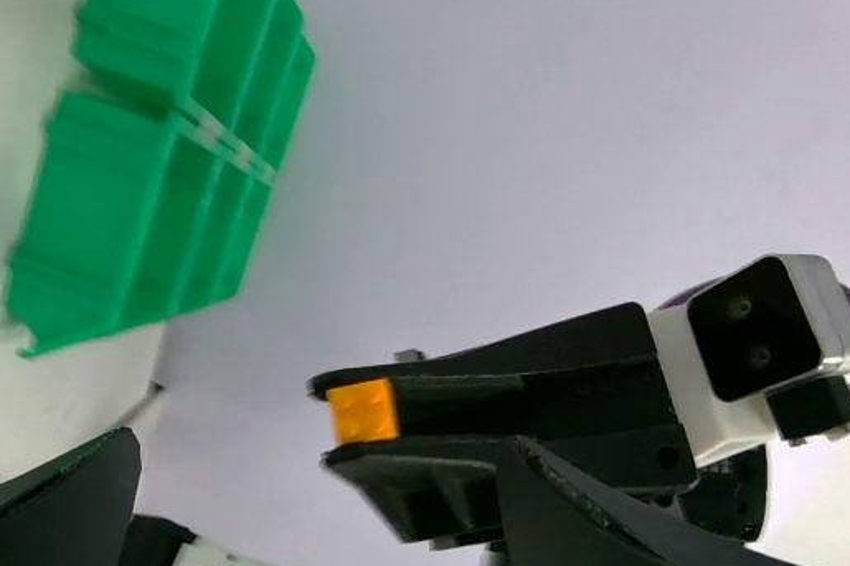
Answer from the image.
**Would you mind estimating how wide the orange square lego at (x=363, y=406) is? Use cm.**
1.8 cm

